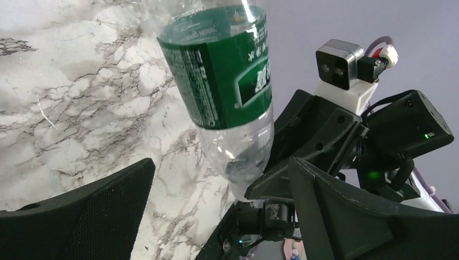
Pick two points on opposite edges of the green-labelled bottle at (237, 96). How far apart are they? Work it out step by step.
Physical size ≈ 5.5 cm
Edge pixels: (189, 116), (270, 83)
Size in the image = √((270 - 189)² + (116 - 83)²) = 87 px
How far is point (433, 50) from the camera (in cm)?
58.9
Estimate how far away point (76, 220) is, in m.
0.075
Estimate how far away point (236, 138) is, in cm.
15.4
